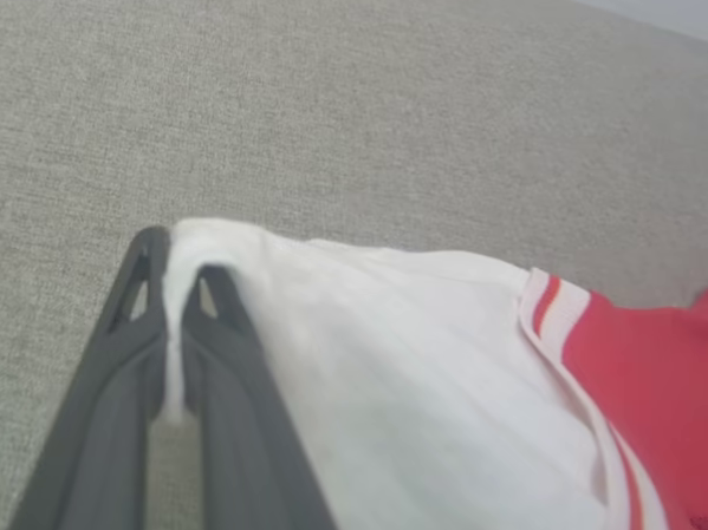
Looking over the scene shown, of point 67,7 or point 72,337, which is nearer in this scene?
point 72,337

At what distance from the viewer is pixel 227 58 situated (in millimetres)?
243

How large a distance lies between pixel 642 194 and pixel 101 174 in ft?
0.761

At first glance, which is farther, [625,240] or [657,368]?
[625,240]

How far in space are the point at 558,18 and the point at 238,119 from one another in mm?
270

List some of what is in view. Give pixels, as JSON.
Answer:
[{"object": "white sleeve", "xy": [387, 410]}]

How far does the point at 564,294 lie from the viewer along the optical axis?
230 millimetres

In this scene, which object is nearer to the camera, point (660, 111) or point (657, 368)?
point (657, 368)

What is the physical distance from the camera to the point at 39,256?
0.158 metres

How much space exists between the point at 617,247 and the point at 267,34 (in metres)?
0.172

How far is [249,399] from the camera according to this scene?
0.073 metres

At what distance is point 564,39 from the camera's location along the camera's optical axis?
14.97 inches

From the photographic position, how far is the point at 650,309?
0.809 feet

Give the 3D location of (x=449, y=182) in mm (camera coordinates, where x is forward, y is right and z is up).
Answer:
(245, 37, 34)

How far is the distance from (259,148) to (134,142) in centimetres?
4.8

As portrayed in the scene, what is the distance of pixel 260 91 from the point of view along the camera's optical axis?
23.8cm

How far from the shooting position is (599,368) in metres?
0.223

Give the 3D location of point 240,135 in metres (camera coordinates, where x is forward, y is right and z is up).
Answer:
(0.217, -0.042, 0.050)
